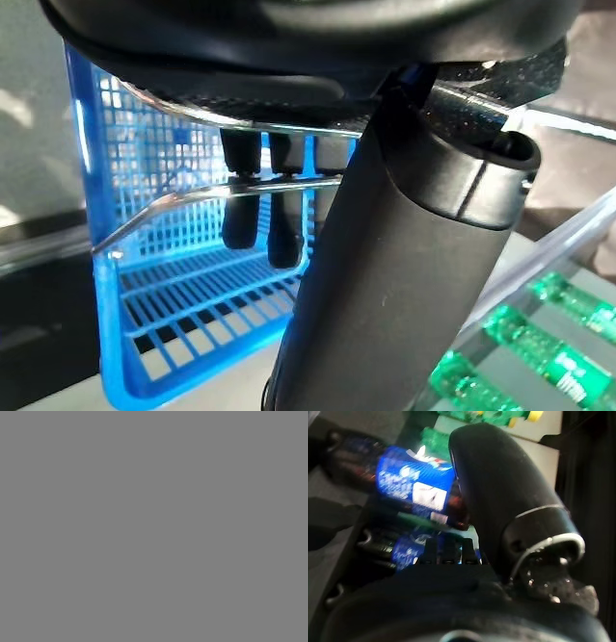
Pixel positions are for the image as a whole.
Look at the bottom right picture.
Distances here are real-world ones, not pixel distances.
Operator: Straight-line distance, point x=453, y=493 to point x=534, y=510?
Robot: around 78 mm
Operator: Assess if point x=366, y=537 is at a larger distance from the camera than point x=453, y=493.
Robot: yes
Operator: Find the depth of point x=395, y=556.
Robot: around 243 mm
Operator: Which object has the greater depth, point x=406, y=561 or point x=548, y=436?
Robot: point x=548, y=436
Operator: Please tell me whether point x=534, y=510 or point x=399, y=525 is farther from the camera.
Robot: point x=399, y=525
Operator: Say how far point x=548, y=436 is from point x=406, y=561.
Robot: around 546 mm
Operator: I'd like to know the distance between point x=366, y=537 and point x=399, y=525.
Robot: around 56 mm
